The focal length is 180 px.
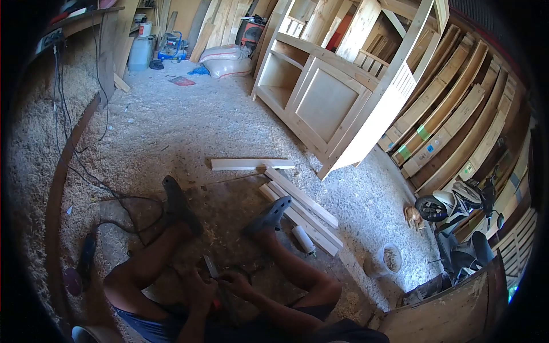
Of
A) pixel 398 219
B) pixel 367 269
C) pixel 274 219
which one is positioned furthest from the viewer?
pixel 398 219

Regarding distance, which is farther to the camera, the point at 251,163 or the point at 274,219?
the point at 251,163

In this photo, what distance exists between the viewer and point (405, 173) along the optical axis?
2.09 m

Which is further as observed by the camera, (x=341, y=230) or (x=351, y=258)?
(x=341, y=230)

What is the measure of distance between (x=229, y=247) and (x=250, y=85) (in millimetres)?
1976

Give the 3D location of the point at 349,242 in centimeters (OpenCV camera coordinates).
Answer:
(47.3, 46.5, 96.9)

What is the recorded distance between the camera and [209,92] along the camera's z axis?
1562mm

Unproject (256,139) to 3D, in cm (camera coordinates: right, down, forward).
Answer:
(-12.9, -21.1, 126.2)

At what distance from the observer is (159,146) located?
34.46 inches

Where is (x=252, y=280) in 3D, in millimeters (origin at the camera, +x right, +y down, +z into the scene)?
(-94, 467, 621)

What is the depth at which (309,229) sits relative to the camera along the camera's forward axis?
2.901 ft

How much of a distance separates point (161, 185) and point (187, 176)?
156 millimetres

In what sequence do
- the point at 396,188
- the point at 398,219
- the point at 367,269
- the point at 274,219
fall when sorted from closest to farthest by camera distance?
the point at 274,219, the point at 367,269, the point at 398,219, the point at 396,188

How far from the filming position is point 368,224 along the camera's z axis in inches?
44.52

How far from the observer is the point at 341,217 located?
1.08m

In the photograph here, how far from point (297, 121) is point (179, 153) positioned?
0.88 m

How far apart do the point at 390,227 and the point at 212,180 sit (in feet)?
4.75

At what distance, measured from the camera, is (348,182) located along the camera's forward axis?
137.8cm

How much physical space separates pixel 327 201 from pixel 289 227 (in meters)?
0.39

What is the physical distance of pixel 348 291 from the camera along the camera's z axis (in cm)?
69.8

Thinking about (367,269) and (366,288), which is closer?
(366,288)

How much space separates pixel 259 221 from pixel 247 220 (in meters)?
0.09

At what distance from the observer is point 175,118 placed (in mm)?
1092
